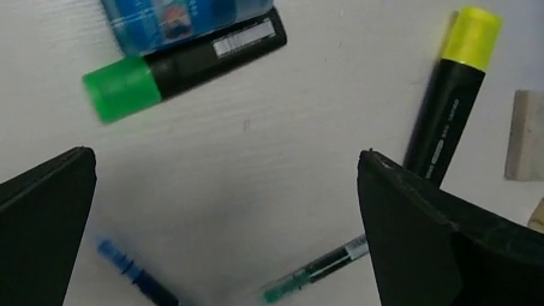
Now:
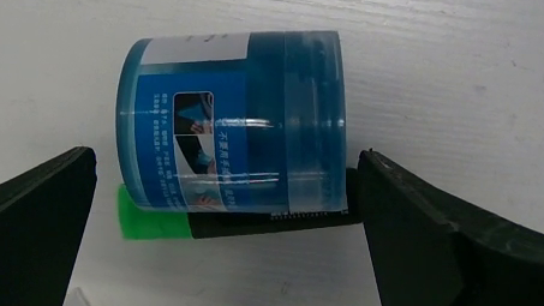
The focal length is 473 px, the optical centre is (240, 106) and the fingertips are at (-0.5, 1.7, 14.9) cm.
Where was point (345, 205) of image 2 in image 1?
[272, 4]
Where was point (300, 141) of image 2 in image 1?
out of view
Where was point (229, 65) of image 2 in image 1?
out of view
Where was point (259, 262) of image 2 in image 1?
[220, 110]
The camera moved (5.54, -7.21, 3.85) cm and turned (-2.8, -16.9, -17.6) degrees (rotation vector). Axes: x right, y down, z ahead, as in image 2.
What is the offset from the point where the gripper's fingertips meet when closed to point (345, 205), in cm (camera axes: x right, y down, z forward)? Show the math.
Same point in image 1: (272, 4)
Lens distortion: small
Without the rotation = (272, 4) rotated by (2.8, 16.9, 17.6) degrees = (455, 9)
Parallax in y = 9 - 205 = -196 px
Pixels from centre = 9 - 106 = -97 px
Depth = (focal length * move down - pixels from centre * move ahead) / parallax = (473 * (-7.21) - (-97) * 3.85) / (-196) = (-3410.33 - (-373.45)) / (-196) = -3036.88 / (-196) = 15.5 cm
Right of the camera = (x - centre x) * depth / focal length = (345 - 240) * 15.5 / 473 = 3.4 cm
Down from the camera = (y - centre y) * depth / focal length = (205 - 106) * 15.5 / 473 = 3.2 cm
From the fingertips = (right, down, depth) - fingertips = (3.4, 3.2, 15.5) - (-0.5, 1.7, 14.9) = (3.9, 1.5, 0.6) cm
Between the fingers? maybe
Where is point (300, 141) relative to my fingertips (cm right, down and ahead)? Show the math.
Same point in image 1: out of view, so can't triangulate
Estimated depth: about 14.1 cm
Right of the camera = (x - centre x) * depth / focal length = (300 - 240) * 14.1 / 473 = 1.8 cm
Down from the camera = (y - centre y) * depth / focal length = (141 - 106) * 14.1 / 473 = 1.0 cm
From the fingertips = (right, down, depth) - fingertips = (1.8, 1.0, 14.1) - (-0.5, 1.7, 14.9) = (2.3, -0.7, -0.8) cm
Between the fingers? maybe
